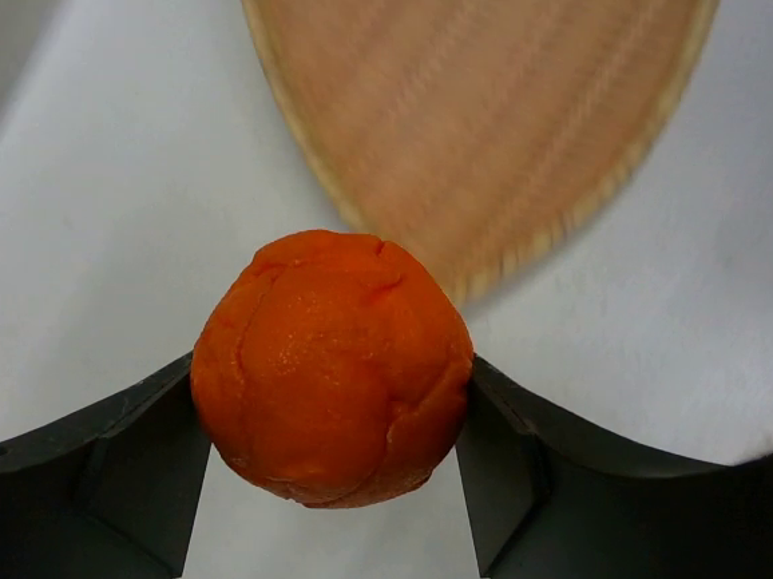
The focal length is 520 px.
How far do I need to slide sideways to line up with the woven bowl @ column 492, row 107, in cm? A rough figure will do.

8 centimetres right

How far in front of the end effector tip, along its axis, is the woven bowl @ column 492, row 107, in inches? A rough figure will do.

6 inches

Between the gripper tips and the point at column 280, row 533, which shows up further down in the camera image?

the point at column 280, row 533

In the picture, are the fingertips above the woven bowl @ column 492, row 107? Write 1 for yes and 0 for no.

0

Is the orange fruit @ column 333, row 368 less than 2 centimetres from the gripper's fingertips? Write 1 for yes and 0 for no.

0

